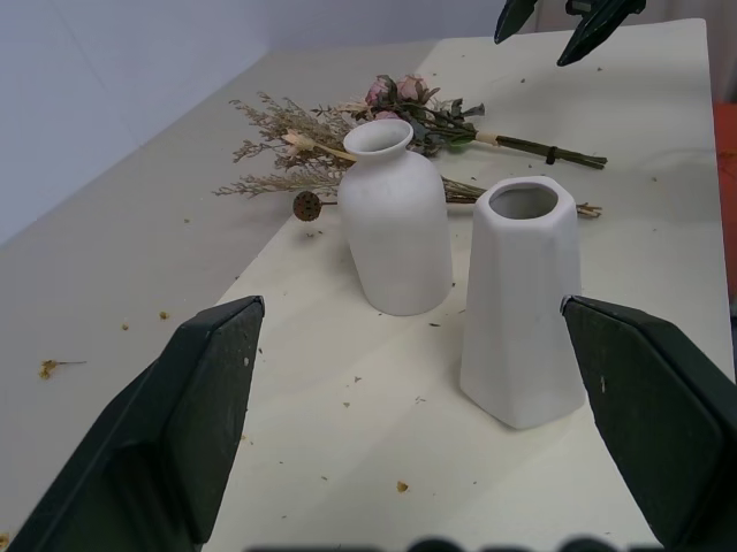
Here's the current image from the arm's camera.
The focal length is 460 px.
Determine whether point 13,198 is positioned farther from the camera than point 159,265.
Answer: yes
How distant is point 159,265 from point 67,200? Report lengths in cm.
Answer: 28.7 cm
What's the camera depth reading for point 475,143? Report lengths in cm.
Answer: 51.8 cm
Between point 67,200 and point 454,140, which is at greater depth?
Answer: point 67,200
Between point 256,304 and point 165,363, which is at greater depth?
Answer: point 256,304
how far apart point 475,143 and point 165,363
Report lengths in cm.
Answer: 50.2 cm
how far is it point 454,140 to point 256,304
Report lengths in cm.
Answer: 45.0 cm
